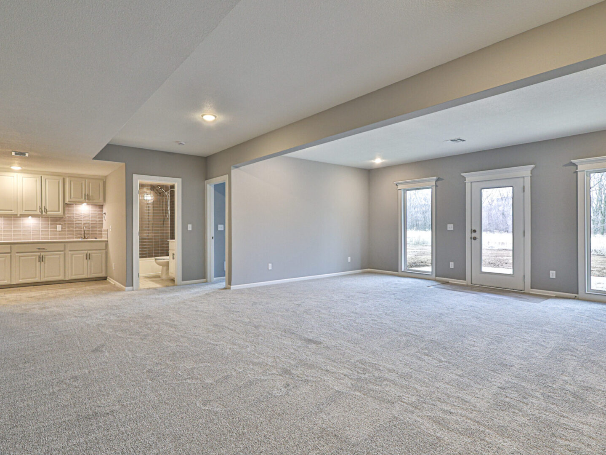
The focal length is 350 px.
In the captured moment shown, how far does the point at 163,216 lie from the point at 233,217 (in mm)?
3712

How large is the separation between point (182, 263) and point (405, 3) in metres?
5.75

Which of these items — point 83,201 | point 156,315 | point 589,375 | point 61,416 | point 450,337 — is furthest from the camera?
point 83,201

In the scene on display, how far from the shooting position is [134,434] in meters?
1.86

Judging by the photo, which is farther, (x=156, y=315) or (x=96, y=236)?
(x=96, y=236)

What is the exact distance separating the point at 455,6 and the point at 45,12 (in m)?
2.35

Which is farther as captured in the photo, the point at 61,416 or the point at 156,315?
the point at 156,315

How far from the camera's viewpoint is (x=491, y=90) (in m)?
2.70

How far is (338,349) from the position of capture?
10.4 ft

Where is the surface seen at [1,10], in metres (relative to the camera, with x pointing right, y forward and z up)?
(-1.56, 1.81, 1.12)

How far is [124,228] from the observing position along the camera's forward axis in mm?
6147

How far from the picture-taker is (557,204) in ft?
18.6

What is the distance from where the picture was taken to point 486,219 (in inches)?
260

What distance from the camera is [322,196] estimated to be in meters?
7.71

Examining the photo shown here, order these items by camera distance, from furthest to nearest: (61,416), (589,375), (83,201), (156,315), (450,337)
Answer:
1. (83,201)
2. (156,315)
3. (450,337)
4. (589,375)
5. (61,416)

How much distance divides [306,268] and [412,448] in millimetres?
5635

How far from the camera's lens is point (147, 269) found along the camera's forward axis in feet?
27.6

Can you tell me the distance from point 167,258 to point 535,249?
747 cm

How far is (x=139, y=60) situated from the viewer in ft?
7.82

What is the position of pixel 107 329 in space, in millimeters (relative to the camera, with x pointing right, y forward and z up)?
(-2088, 3757, -1092)

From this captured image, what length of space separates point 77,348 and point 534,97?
17.2 ft

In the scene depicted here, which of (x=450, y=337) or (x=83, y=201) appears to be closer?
(x=450, y=337)

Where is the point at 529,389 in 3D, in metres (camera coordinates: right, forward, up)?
(1.54, 2.43, -1.10)
